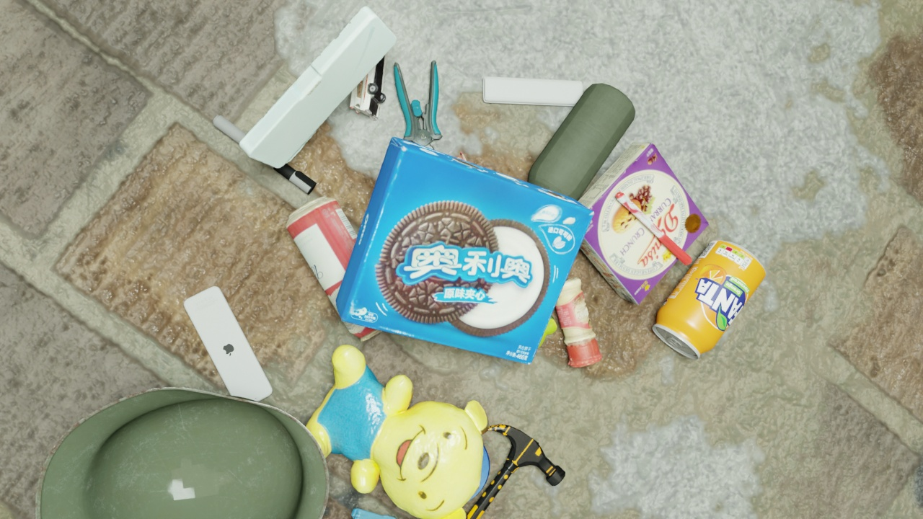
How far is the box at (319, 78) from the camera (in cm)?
72.9
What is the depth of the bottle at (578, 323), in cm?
82.8
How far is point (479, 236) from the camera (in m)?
0.701
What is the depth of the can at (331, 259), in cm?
77.9
